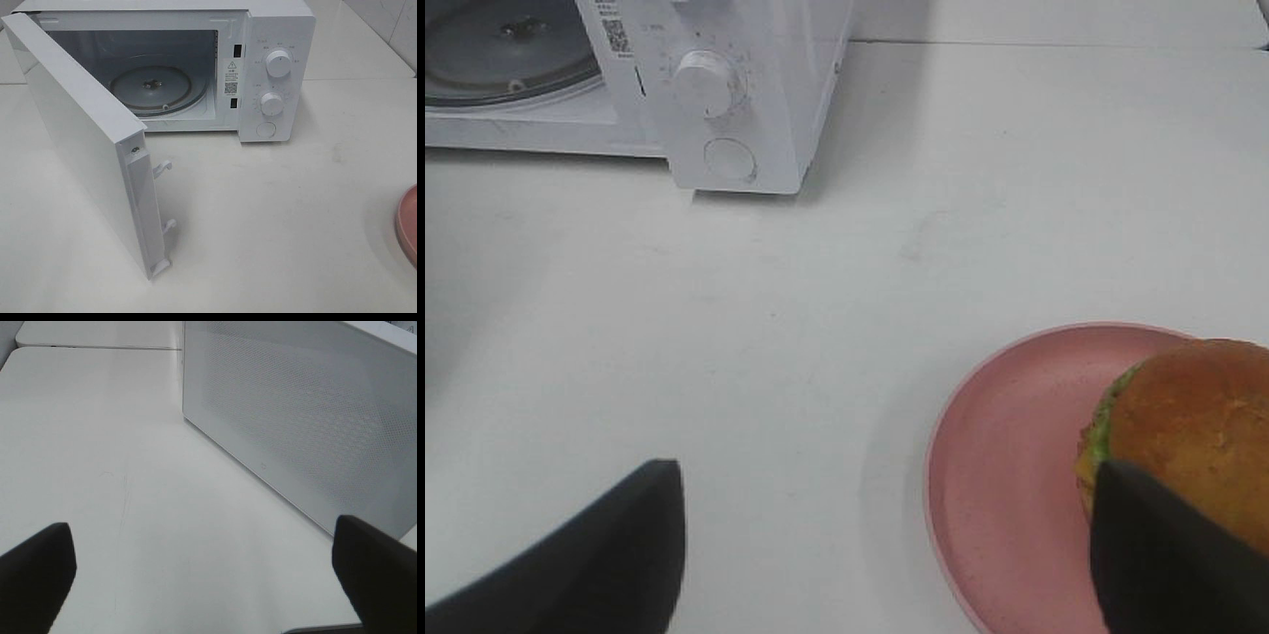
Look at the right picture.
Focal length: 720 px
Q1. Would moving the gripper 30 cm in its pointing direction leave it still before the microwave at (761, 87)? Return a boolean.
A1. True

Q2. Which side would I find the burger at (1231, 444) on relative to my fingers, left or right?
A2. right

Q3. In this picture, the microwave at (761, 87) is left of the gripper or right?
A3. Easy: left.

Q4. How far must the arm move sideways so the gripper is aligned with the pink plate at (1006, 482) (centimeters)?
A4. About 6.3 cm right, I think.

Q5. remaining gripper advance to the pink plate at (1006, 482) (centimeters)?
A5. The pink plate at (1006, 482) is 21.4 cm ahead.

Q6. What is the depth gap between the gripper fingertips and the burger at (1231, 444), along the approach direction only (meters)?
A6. Estimated 0.136 m.

